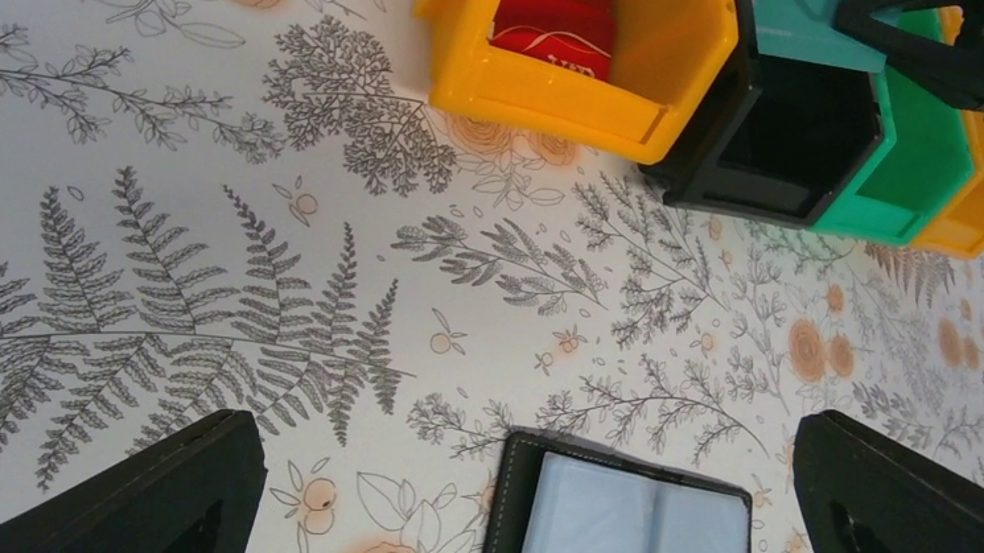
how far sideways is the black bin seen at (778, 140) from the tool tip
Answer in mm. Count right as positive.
154

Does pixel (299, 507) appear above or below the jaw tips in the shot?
below

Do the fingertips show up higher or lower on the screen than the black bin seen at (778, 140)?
lower

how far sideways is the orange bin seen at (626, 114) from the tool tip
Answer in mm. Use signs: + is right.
43

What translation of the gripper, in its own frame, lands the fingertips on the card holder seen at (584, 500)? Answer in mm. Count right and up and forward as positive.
24, -127, 95

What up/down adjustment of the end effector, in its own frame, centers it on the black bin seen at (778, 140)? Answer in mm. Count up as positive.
-24

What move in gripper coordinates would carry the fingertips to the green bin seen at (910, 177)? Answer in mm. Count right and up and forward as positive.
267, -59, 306

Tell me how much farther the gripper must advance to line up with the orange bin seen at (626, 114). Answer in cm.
18.1

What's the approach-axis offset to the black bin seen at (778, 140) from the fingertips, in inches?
10.7

